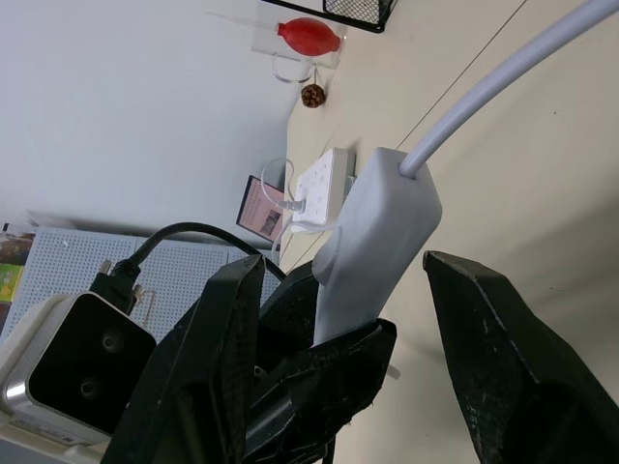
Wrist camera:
How far is the spot at [267, 28] from me, looking through this camera in cm? 51.9 cm.
Do you think the spot at [309, 220] or the spot at [362, 220] is closer to the camera? The spot at [362, 220].
Give an estimate of the distance between the spot at [362, 220] and the spot at [514, 66]. I need it in cm. 4.0 cm.
